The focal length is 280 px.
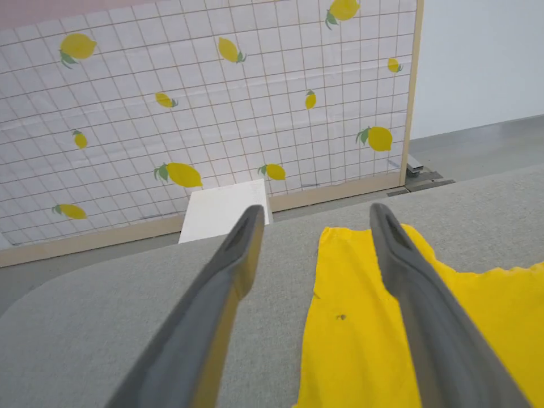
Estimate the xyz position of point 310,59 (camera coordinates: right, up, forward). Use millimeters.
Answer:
(94, 360, 667)

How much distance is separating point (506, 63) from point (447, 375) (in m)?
1.270

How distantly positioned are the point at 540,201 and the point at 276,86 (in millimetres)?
595

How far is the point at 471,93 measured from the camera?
3.040ft

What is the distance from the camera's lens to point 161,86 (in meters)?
0.678

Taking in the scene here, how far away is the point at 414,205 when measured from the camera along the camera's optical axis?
1.106 feet

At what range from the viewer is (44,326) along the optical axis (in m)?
0.317

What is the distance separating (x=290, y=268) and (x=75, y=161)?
739 millimetres

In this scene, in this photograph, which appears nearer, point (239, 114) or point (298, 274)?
point (298, 274)

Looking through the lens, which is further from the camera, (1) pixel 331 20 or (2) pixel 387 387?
(1) pixel 331 20

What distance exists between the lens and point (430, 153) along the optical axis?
1.071 m

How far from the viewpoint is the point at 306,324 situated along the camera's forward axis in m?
0.239

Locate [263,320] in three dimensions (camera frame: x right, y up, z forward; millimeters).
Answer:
(-7, -104, 253)

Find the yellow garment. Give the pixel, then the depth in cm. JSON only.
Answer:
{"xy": [511, 317], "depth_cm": 19.7}

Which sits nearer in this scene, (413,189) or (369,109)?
(369,109)

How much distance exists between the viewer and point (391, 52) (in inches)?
26.30

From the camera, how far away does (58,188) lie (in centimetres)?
82.0

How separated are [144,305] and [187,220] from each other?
0.480 meters
